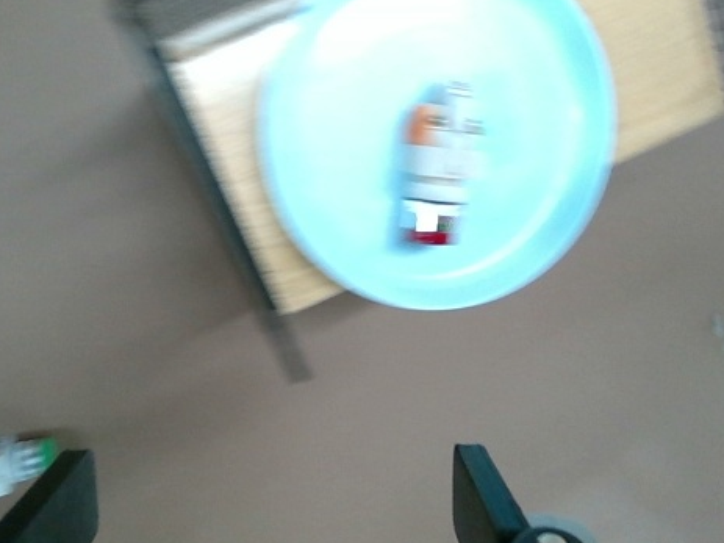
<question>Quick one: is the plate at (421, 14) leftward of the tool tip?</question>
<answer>nope</answer>
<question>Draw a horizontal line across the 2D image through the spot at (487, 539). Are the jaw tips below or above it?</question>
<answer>The jaw tips appear above the spot at (487, 539) in the 2D image.</answer>
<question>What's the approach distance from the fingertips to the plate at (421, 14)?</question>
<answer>Around 15.6 cm to go.</answer>
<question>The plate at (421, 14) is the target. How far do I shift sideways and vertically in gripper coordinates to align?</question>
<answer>It's 6.3 cm right and 15.9 cm up in the gripper's frame.</answer>
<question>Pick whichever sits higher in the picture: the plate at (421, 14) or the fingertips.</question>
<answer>The plate at (421, 14) is higher in the picture.</answer>
